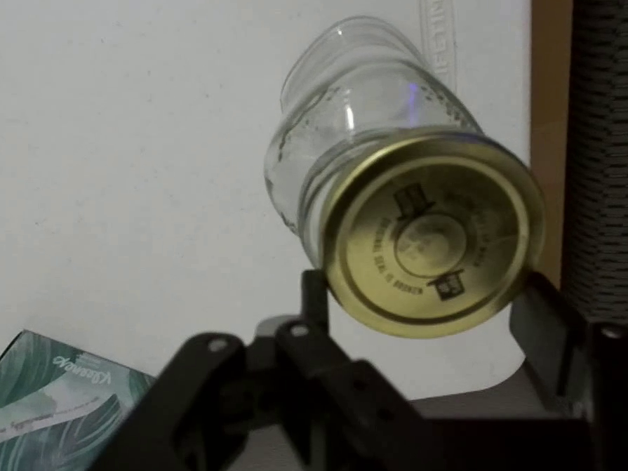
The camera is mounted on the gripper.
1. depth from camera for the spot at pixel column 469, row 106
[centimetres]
32.4 cm
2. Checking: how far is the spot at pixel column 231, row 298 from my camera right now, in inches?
15.8 in
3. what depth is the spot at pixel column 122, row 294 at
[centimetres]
40.0 cm
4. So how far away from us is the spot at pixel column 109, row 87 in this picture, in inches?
12.6 in
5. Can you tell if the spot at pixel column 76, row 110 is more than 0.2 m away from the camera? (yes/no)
yes
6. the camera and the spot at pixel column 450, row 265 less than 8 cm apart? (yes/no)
no
